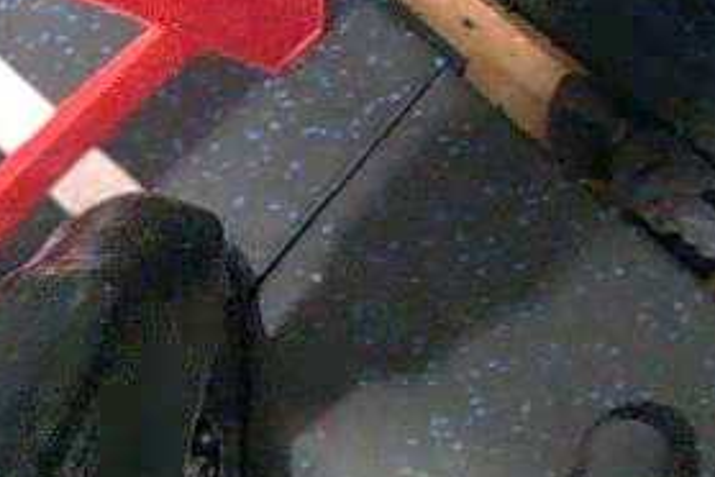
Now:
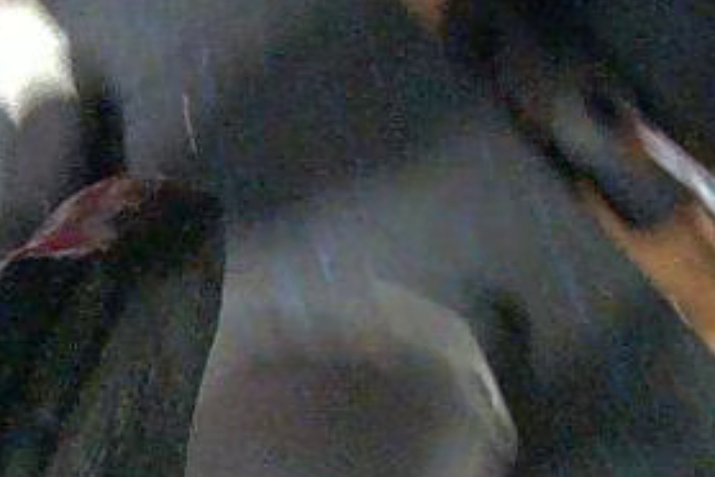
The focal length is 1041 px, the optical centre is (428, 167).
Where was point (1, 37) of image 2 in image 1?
hidden
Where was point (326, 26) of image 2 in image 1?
[438, 172]
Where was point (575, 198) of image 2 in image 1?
[714, 297]
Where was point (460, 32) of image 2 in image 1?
[571, 156]
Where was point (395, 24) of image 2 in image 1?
[506, 155]
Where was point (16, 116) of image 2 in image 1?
hidden
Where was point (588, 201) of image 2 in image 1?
out of view
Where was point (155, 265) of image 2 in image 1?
on the gripper
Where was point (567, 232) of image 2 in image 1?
[712, 335]
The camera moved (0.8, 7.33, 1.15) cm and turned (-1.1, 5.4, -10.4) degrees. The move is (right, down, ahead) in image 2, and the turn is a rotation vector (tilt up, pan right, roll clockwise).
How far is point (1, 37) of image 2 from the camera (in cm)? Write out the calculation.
In image 1: hidden, so can't triangulate
Depth by eye ≈ 66.9 cm
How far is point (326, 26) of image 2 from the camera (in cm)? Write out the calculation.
In image 1: (438, 172)
Lens distortion: small
With the camera's turn undone = (438, 172) rotated by (1.1, -5.4, 10.4) degrees = (341, 145)
Parallax in y = 145 - 26 = 119 px
Pixels from centre = 145 - 167 = -22 px
Depth = (focal length · move down - pixels from centre · move ahead) / parallax = (1041 · 7.33 - (-22) · 1.15) / 119 = (7630.53 - (-25.3)) / 119 = 7655.83 / 119 = 64.3 cm
